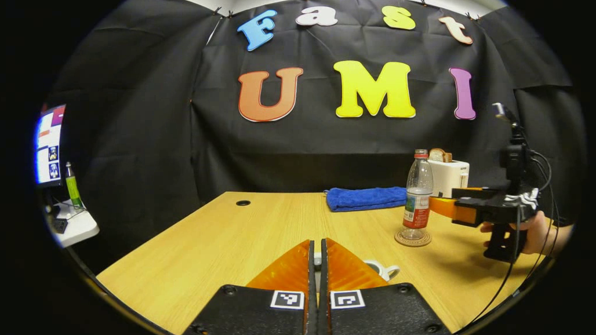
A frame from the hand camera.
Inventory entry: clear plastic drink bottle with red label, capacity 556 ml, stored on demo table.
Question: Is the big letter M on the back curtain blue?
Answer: No, it's yellow.

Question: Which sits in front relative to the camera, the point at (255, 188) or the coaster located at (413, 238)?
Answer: the coaster located at (413, 238)

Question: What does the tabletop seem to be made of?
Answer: The tabletop seems to be made of light-coloured wood.

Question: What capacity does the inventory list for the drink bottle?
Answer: 556 ml

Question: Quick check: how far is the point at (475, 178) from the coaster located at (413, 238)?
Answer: about 65 centimetres

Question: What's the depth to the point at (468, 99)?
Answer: about 52 centimetres

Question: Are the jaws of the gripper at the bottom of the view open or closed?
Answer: They look closed.

